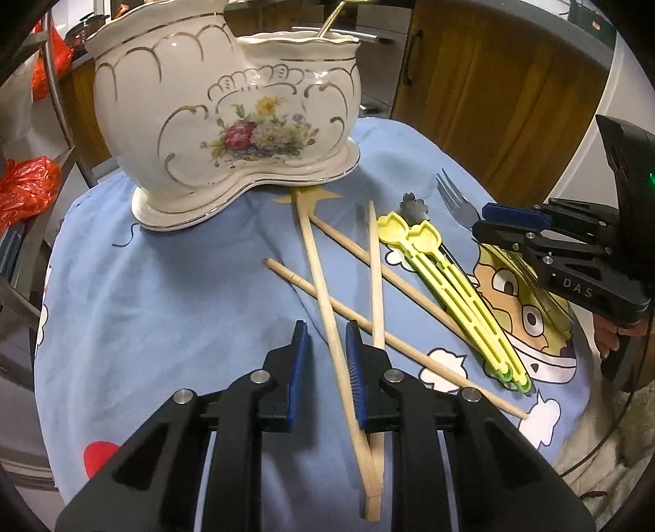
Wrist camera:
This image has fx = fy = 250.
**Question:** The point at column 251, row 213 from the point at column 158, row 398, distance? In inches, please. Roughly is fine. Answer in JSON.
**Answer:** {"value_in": 5}

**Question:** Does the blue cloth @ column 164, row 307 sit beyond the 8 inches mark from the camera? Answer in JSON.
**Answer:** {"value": false}

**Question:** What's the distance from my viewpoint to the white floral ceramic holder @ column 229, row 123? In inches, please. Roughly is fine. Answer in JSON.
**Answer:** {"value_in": 4}

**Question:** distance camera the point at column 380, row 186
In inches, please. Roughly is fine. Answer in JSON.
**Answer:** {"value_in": 8}

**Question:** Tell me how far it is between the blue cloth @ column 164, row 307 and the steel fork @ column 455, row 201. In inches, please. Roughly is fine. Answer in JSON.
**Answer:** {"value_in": 9}

